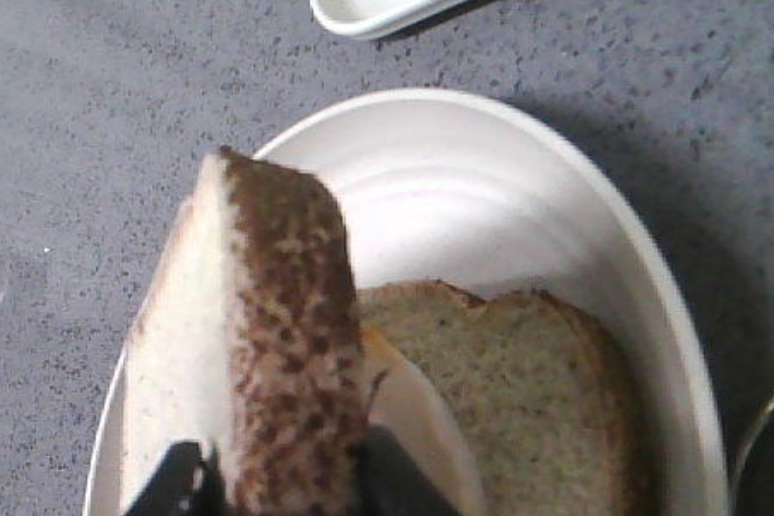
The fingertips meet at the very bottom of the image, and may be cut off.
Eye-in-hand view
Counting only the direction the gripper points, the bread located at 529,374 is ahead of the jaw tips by four centimetres.
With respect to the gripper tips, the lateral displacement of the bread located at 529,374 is four centimetres to the right.
